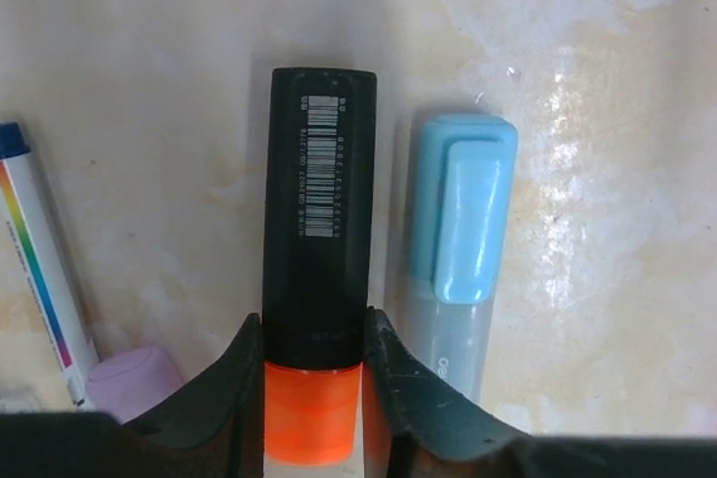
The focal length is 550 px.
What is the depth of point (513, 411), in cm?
17.1
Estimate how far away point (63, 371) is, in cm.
14.7
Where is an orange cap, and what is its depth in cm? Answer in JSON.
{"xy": [309, 418], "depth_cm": 14.5}
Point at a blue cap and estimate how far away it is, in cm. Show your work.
Pixel: (469, 143)
Opposite edges: (447, 303), (472, 115)
Span in the image = √((472 - 447)² + (303 - 115)²) = 190 px
Physical span ≈ 4.6 cm
Distance = focal length × physical span / span in the image = 550 × 4.6 / 190 = 13.3 cm
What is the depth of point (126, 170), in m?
0.139
